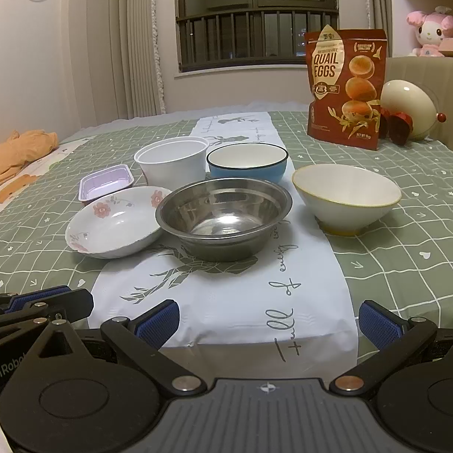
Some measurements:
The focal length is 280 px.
### The steel bowl seen at 222,219 less wide than 30 centimetres?
yes

